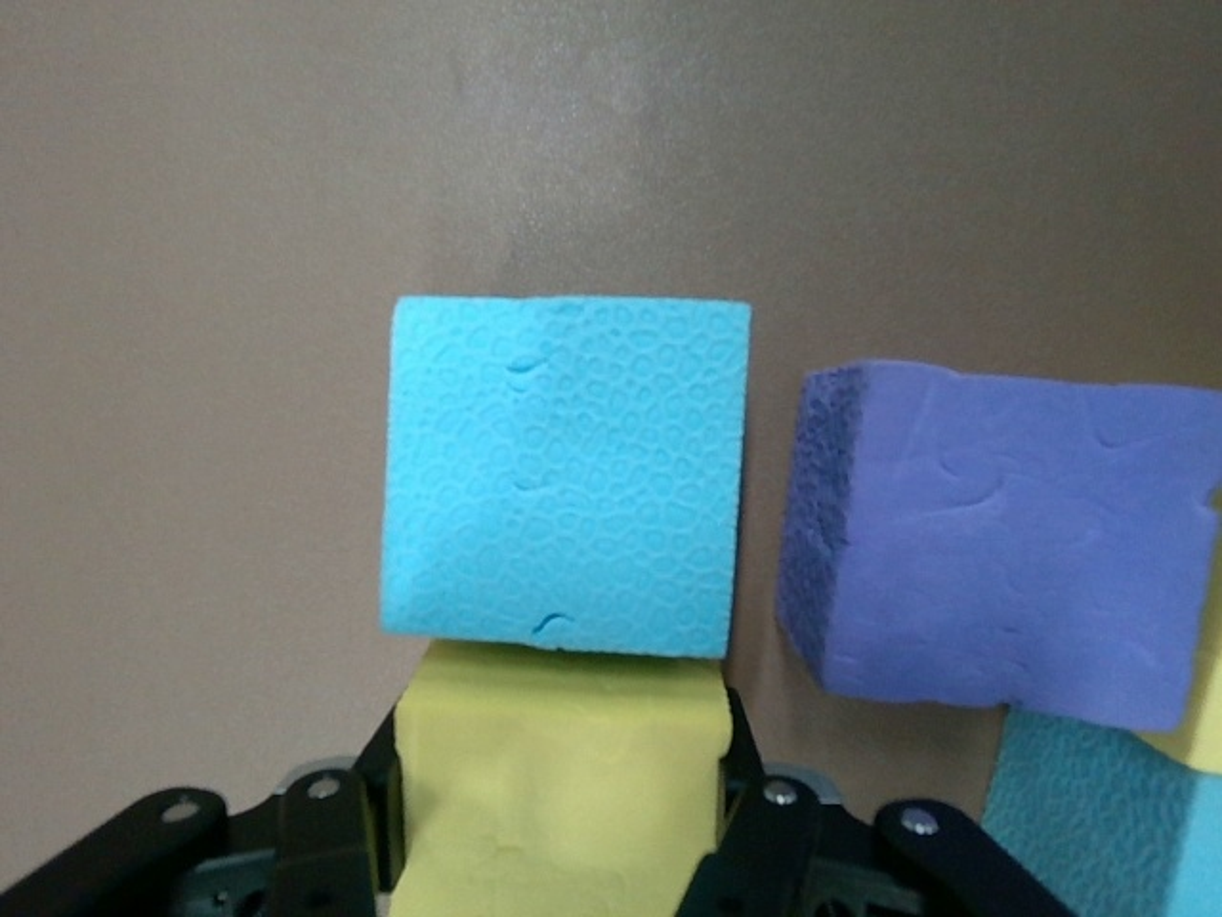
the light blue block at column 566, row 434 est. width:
0.058 metres
